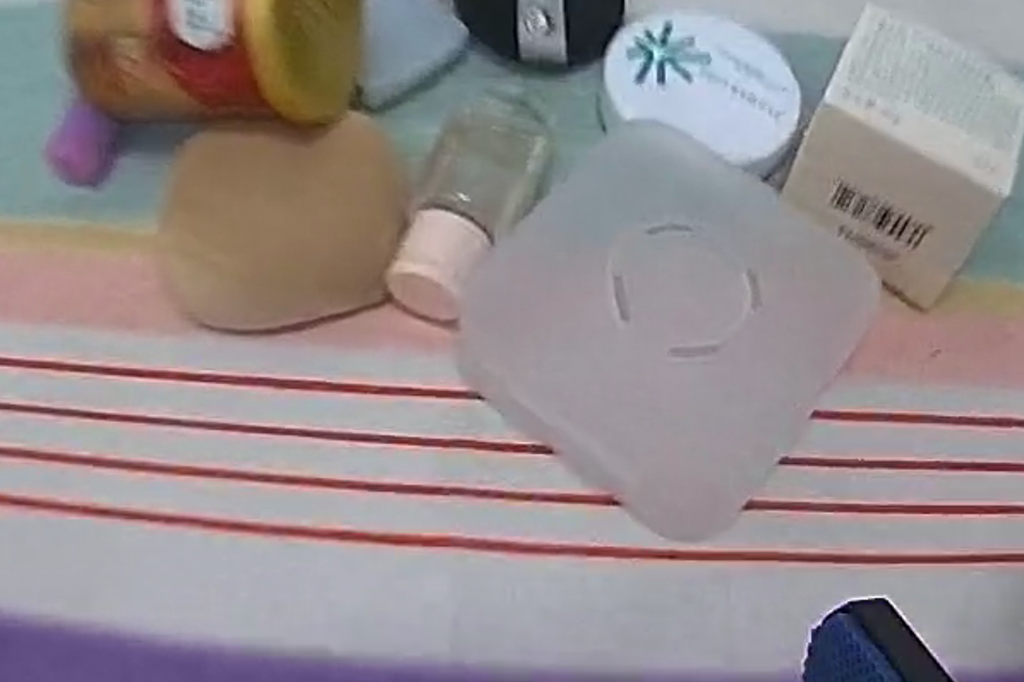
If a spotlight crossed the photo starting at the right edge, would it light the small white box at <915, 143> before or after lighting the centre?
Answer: Before
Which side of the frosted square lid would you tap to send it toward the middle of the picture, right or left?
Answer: Right
